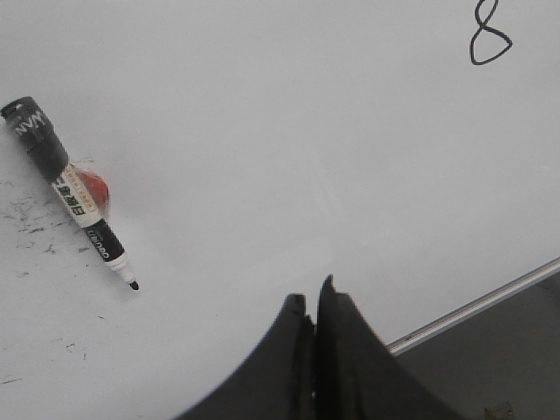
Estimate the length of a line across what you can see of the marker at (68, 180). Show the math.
Real span ≈ 13.0 cm
Edges: (14, 101), (134, 276)
Span in the image = √((134 − 14)² + (276 − 101)²) = 212 px
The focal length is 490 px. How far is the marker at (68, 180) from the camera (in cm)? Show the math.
Distance = focal length × real span ÷ span in the image = 490 × 13.0 ÷ 212 = 30.0 cm
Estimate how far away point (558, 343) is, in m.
1.09
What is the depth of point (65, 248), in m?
0.34
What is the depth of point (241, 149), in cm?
35.3
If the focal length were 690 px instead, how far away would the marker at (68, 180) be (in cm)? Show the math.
Distance = focal length × real span ÷ span in the image = 690 × 13.0 ÷ 212 = 42.3 cm
